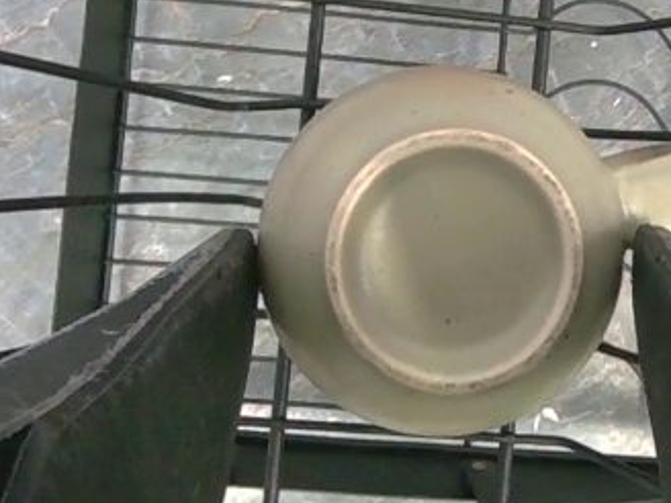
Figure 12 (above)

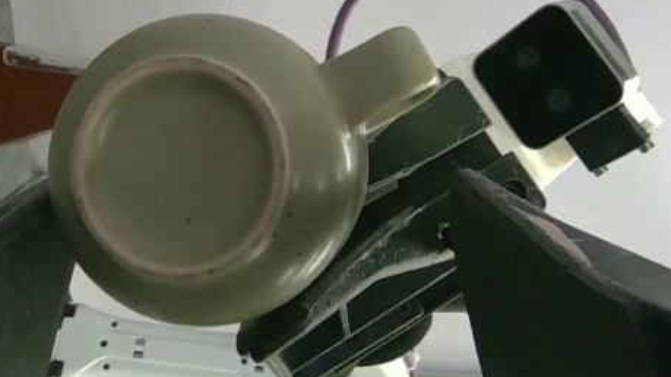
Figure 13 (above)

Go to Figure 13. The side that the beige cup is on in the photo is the left.
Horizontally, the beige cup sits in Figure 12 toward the right.
